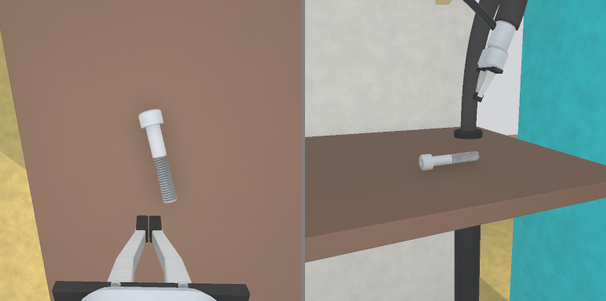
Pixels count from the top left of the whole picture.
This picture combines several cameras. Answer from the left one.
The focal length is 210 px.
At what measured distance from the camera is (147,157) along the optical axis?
30.0cm

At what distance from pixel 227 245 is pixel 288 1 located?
14.00 inches

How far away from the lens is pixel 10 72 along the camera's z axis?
11.49 inches

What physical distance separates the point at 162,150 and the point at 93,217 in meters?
0.14

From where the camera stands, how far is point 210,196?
0.995 feet

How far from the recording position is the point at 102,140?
0.30 metres

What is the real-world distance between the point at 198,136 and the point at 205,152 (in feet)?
0.08

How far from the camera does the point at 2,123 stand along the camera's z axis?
1.19m

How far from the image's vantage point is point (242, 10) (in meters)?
0.30

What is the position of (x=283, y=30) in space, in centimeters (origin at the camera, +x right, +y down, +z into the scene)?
(18.7, -16.8, 30.4)

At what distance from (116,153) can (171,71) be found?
0.14 m

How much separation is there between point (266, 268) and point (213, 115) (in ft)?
0.76

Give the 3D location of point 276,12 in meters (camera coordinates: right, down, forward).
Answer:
(0.176, -0.193, 0.303)

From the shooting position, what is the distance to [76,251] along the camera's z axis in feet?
0.98

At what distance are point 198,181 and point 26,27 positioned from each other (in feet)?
1.08

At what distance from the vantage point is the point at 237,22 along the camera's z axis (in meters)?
0.30

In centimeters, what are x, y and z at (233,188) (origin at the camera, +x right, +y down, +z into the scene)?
(11.8, 5.4, 30.4)

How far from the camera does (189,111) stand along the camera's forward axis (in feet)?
0.99
